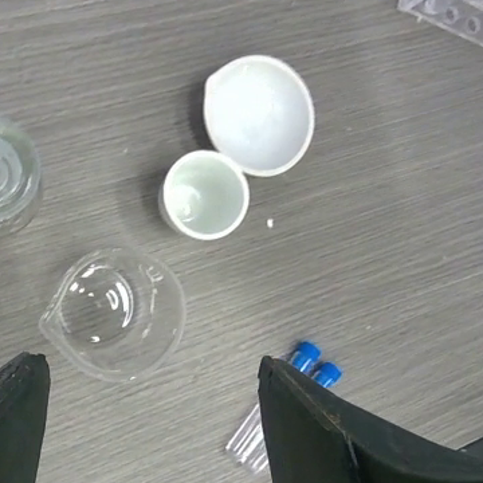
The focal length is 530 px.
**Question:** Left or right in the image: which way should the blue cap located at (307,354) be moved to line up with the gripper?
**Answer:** left

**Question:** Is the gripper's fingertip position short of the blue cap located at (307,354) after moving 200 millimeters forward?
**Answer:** no

